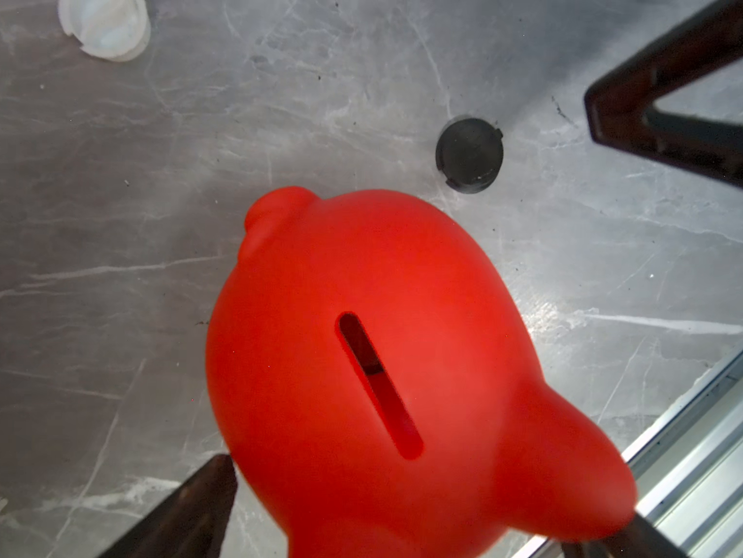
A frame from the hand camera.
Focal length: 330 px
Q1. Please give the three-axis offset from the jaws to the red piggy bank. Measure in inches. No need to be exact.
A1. Left: 0 inches / up: 2 inches / forward: 0 inches

